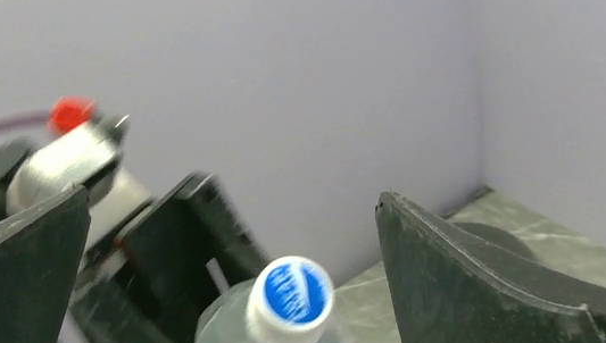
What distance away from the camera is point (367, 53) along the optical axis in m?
0.77

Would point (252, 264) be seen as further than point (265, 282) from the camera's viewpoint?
Yes

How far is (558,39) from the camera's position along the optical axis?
2.395 ft

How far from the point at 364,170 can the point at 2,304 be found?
77.1 centimetres

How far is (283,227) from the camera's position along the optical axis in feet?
2.64

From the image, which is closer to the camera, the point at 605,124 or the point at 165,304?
the point at 165,304

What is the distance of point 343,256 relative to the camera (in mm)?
892

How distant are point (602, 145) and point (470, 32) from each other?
0.874 feet

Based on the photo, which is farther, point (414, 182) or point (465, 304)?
point (414, 182)

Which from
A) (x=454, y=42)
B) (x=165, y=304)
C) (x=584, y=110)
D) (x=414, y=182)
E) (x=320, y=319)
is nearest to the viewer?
(x=320, y=319)

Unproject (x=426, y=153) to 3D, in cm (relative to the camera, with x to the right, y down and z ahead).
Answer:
(21.7, -3.3, 90.7)

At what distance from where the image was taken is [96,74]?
58.2 cm

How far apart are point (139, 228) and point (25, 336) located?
0.14m

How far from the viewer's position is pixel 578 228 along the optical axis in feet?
2.83

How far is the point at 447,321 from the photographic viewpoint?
10.2 centimetres

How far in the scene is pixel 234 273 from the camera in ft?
0.91

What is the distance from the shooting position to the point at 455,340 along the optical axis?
9.8 centimetres

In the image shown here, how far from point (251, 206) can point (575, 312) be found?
708 mm

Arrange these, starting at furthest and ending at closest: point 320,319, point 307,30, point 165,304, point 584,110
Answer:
1. point 584,110
2. point 307,30
3. point 165,304
4. point 320,319

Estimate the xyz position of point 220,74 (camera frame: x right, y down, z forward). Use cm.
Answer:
(-11.4, -13.3, 66.1)

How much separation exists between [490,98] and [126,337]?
0.81 metres

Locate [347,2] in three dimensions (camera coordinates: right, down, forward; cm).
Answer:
(6.4, -24.8, 71.9)

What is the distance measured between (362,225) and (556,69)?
0.39 meters
